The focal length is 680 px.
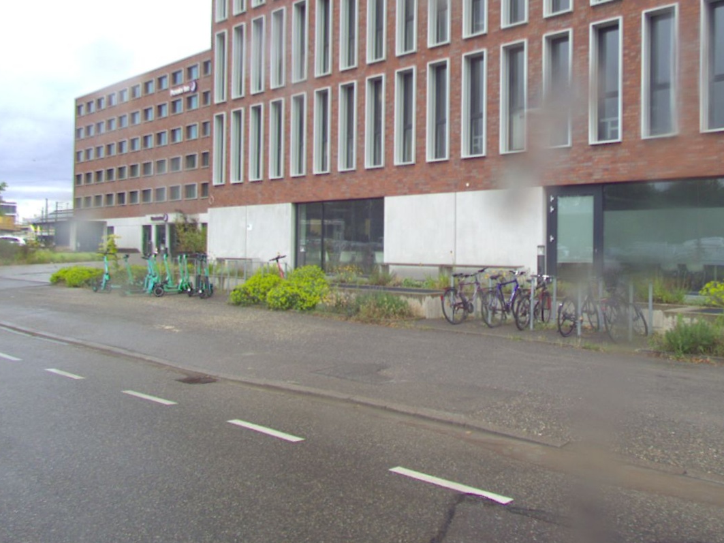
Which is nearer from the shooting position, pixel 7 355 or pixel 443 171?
pixel 7 355

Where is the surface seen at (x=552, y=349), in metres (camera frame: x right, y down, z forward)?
(3.17, 1.25, 11.17)

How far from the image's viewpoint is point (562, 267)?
17.4 m

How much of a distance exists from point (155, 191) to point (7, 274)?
130 ft

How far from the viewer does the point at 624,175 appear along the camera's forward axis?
1569 centimetres

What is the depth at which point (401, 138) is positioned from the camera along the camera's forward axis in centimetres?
2133

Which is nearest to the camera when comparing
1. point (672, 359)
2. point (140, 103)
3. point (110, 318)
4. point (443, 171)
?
point (672, 359)

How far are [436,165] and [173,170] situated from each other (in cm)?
5913

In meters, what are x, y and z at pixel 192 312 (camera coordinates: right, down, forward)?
(-4.37, 1.01, 18.07)

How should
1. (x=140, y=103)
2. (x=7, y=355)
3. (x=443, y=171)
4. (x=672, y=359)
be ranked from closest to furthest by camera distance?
1. (x=672, y=359)
2. (x=7, y=355)
3. (x=443, y=171)
4. (x=140, y=103)

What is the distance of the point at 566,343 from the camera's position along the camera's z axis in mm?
11746

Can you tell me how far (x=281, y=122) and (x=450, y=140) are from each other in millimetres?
9067

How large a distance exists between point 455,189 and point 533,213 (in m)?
2.79

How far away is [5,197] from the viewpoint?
141 ft

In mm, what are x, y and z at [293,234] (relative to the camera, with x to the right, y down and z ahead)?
(-2510, -1349, 25333)

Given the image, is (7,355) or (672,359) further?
(7,355)

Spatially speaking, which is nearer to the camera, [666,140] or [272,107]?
[666,140]

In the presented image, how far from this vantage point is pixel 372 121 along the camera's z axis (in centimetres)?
2232

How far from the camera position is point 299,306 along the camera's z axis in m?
15.8

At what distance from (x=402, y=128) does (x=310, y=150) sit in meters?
4.36

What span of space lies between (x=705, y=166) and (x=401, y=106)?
9.83 m

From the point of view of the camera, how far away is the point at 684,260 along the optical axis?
14912 millimetres

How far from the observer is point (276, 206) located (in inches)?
1022
